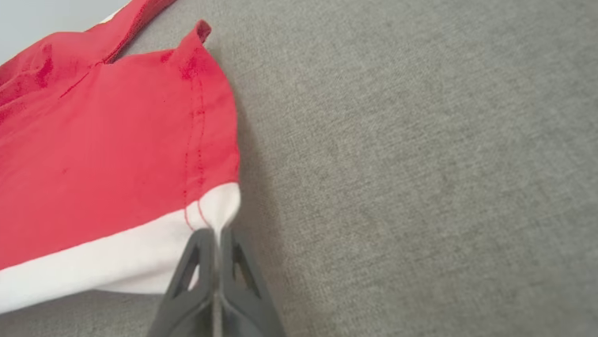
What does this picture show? A gripper is at the edge of a red and white piece of clothing lying on a grey fabric-like surface.
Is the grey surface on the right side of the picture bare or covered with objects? Bare
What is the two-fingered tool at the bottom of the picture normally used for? Gripping and holding things
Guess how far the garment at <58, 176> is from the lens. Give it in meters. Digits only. 0.17
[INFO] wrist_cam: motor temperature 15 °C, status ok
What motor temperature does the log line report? The log reports a motor temperature of 15 °C.
